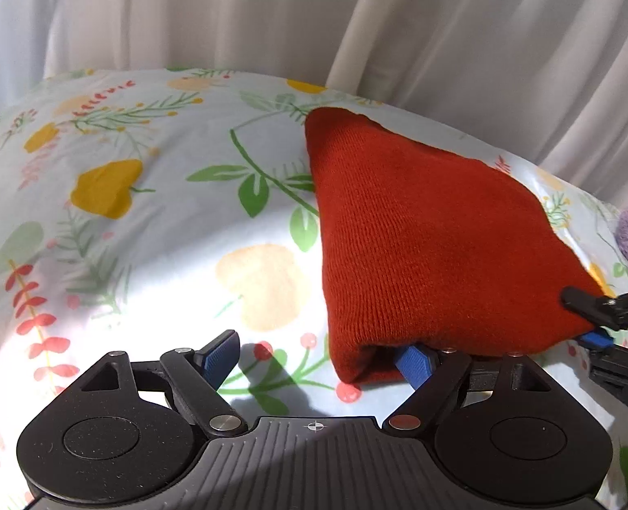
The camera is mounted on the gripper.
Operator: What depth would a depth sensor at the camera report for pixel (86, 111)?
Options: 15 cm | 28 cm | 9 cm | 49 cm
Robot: 28 cm
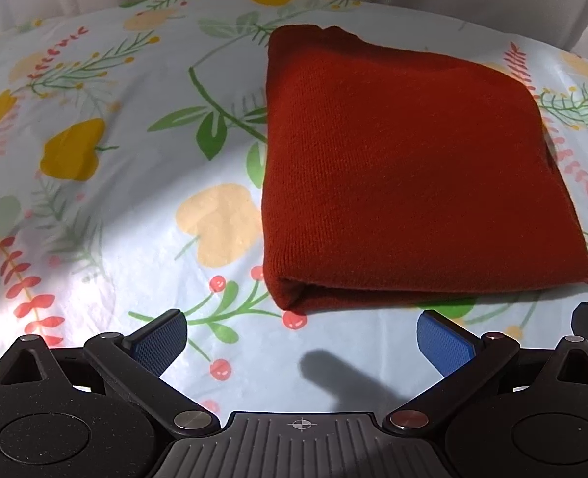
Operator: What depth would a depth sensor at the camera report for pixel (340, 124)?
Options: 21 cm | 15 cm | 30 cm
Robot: 21 cm
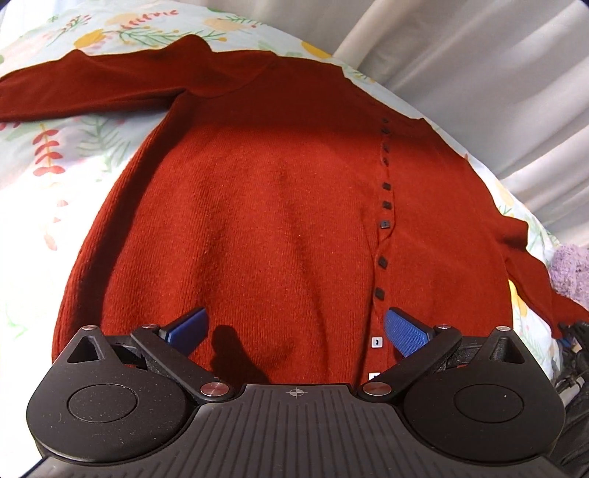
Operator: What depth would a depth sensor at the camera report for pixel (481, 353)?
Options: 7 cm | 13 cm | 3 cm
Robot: 7 cm
